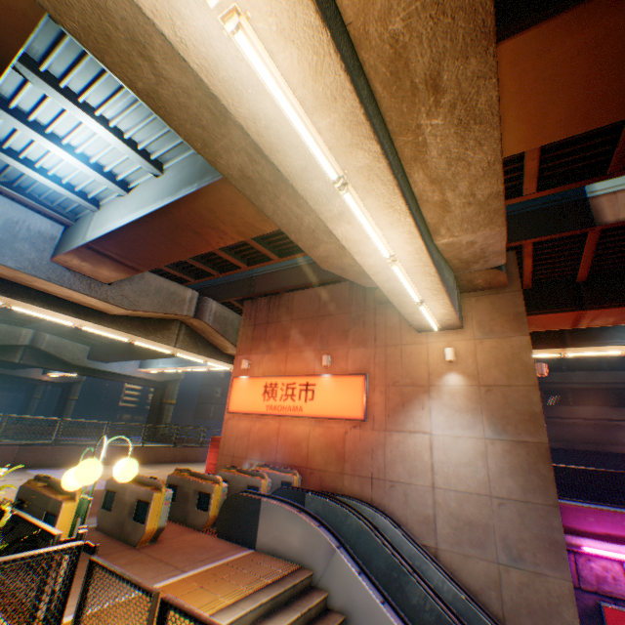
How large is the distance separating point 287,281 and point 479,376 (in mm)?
9462

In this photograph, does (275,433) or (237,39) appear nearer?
(237,39)

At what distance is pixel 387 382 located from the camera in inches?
442

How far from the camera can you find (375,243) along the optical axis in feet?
20.6

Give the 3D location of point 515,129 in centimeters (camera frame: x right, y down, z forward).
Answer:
(348, -314, 536)

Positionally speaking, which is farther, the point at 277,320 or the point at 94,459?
the point at 277,320

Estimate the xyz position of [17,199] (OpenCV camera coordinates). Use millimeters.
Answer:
(-10184, -3889, 10773)

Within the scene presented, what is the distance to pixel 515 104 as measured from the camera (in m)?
4.97

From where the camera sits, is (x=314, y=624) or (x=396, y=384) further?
(x=396, y=384)

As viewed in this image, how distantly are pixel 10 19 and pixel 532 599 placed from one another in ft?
49.3

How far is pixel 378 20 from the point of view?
3.44m

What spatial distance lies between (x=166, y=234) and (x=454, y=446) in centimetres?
1075

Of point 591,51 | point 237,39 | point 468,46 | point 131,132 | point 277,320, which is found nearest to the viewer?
point 237,39

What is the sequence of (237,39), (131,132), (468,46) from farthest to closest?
(131,132) > (468,46) > (237,39)

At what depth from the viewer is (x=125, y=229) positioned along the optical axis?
9.24 metres

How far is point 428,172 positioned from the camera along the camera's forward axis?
209 inches

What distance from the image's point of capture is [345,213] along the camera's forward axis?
554 cm

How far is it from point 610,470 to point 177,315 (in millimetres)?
18774

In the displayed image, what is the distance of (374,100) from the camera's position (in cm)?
426

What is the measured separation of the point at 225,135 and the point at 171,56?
3.84ft

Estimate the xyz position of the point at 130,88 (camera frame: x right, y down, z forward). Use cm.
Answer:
(-255, -314, 438)

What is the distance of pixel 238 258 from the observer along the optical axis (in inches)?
535

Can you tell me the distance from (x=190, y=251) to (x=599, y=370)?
116 feet
